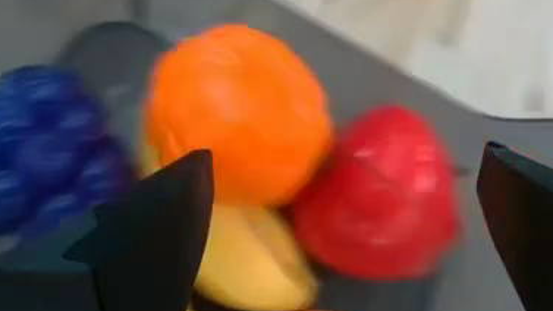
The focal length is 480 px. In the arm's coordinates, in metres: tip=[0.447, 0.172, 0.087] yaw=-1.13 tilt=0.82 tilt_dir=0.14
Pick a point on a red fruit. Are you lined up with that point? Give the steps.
Red fruit: pixel (374, 211)
Where the gripper would land if lowered vertically: (287, 204)
Offset right in the image ≈ 0.022 m
Offset up in the image ≈ -0.004 m
Image right, in the arm's axes = (cos(yaw), sin(yaw)) = (cos(-1.13), sin(-1.13)) = (0.427, -0.904)
Image up, in the arm's axes = (-sin(yaw), cos(yaw)) = (0.904, 0.427)
Move = offset right · image right + offset up · image up = 0.022 · (0.427, -0.904) + (-0.004) · (0.904, 0.427) = (0.006, -0.022) m
Target = tip + move = (0.447, 0.172) + (0.006, -0.022) = (0.453, 0.150) m
Length of the move = √(0.006² + (-0.022)²) = 0.023 m
Lined up (within 0.02 m)? 0.023 ≥ 0.02, so no
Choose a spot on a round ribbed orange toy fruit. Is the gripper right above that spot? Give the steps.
Round ribbed orange toy fruit: pixel (238, 100)
Where the gripper would land if lowered vertically: (287, 204)
Offset right in the image ≈ -0.023 m
Offset up in the image ≈ 0.021 m
Image right, in the arm's axes = (cos(yaw), sin(yaw)) = (cos(-1.13), sin(-1.13)) = (0.427, -0.904)
Image up, in the arm's axes = (-sin(yaw), cos(yaw)) = (0.904, 0.427)
Move = offset right · image right + offset up · image up = -0.023 · (0.427, -0.904) + 0.021 · (0.904, 0.427) = (0.009, 0.030) m
Target = tip + move = (0.447, 0.172) + (0.009, 0.030) = (0.456, 0.202) m
Length of the move = √(0.009² + 0.030²) = 0.031 m
Lined up (within 0.02 m)? 0.031 ≥ 0.02, so no
